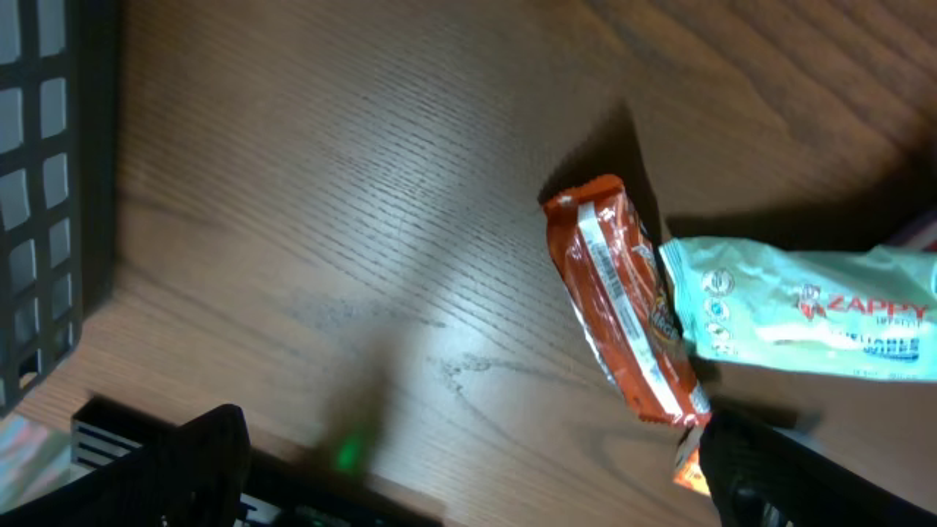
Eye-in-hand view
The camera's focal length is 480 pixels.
### Side offset from my fingertips to the teal packet at (795, 312)? Answer in millimetres.
Probably 151 mm right.

### What's the camera's distance to the teal packet at (795, 312)? Answer in millimetres.
It's roughly 219 mm from the lens.

### Does the small orange packet at (596, 240) appear on the right-hand side relative to the gripper? (yes/no)
yes

### Advance the TCP 200 mm along its approach direction: would it remain short of the small orange packet at (596, 240)? (yes/no)
no

